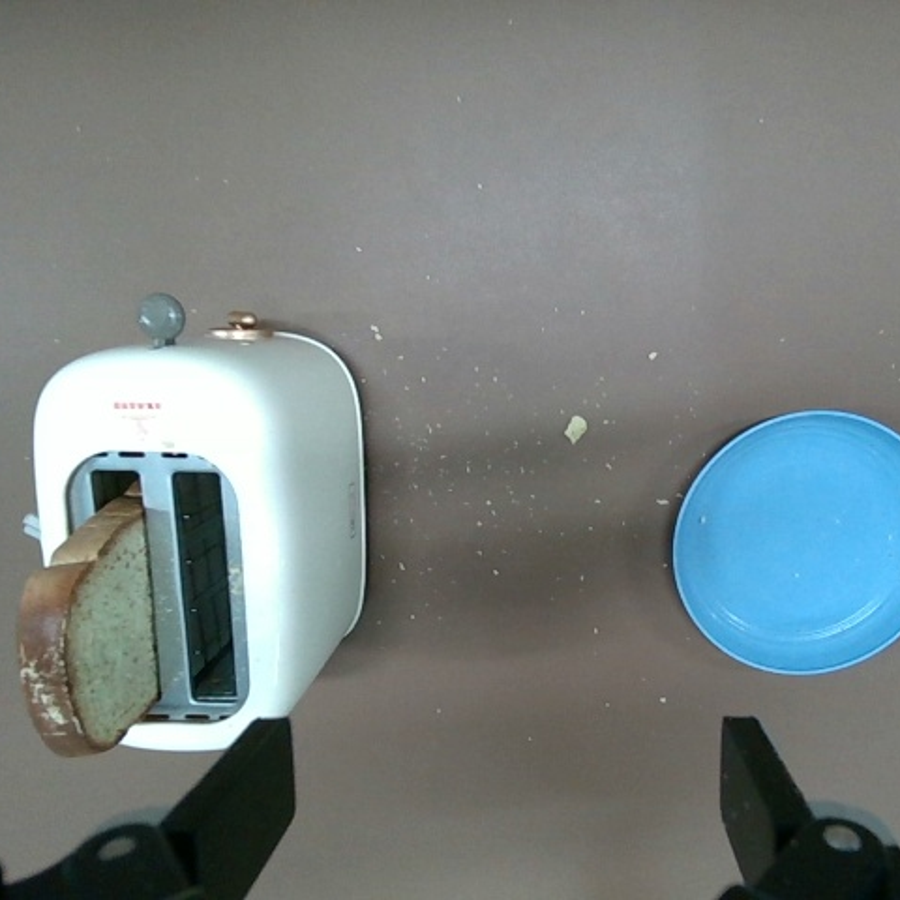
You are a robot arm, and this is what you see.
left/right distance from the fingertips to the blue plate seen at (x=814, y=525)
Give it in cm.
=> Just about 20.1 centimeters to the right.
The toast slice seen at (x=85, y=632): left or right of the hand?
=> Looks like left.
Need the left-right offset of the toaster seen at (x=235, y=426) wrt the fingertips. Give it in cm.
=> 15.0 centimeters to the left, more or less.
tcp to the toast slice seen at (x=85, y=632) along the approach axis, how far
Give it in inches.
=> Something like 6.2 inches.
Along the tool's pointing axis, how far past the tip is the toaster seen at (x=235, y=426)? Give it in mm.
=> 204 millimeters or so.
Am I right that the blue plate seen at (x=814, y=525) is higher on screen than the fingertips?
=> Yes.
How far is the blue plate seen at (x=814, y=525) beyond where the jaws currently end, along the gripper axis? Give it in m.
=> 0.372 meters.
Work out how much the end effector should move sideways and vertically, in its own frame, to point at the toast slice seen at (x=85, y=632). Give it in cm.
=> It's 20.2 centimeters to the left and 3.1 centimeters down in the gripper's frame.
